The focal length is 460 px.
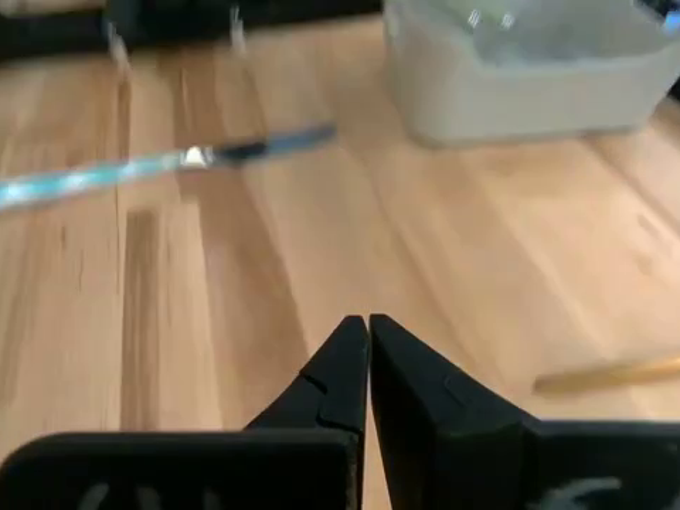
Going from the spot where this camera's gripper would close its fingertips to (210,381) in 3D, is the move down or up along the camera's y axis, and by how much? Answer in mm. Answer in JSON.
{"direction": "down", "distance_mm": 40}

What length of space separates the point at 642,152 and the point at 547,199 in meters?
0.090

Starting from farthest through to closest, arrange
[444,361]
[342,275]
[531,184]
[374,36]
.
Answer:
[374,36]
[531,184]
[342,275]
[444,361]

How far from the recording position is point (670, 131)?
13.14 inches

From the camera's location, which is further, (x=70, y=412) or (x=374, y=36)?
(x=374, y=36)

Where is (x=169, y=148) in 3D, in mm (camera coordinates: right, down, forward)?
(-122, -76, 322)

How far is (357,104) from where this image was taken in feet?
1.175

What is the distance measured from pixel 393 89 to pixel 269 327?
0.220 metres

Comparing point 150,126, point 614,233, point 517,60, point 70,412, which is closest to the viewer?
point 70,412

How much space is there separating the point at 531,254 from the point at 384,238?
0.271ft

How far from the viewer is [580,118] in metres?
0.319

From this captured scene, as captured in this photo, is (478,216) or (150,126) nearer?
(478,216)

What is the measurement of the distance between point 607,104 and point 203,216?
277 mm

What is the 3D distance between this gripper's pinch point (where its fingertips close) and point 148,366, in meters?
0.147

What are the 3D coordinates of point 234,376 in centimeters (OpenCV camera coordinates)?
(-4.9, 5.6, 21.2)

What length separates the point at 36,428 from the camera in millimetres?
194

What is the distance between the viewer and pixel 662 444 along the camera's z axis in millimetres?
35

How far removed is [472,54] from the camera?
0.270 m

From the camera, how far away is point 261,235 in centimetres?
26.9

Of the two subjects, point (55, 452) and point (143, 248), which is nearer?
point (55, 452)

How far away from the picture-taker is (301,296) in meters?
0.241

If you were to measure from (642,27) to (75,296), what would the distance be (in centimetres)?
43.5

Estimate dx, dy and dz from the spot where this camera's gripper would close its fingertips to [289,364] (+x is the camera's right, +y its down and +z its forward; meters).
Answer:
(-0.030, 0.033, 0.107)

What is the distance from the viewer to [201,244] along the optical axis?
0.264 meters

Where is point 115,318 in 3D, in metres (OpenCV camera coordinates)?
(-0.116, 0.032, 0.231)

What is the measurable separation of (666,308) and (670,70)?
0.168 metres

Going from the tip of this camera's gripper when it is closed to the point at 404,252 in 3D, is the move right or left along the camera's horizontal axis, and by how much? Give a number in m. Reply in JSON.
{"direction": "right", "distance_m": 0.030}
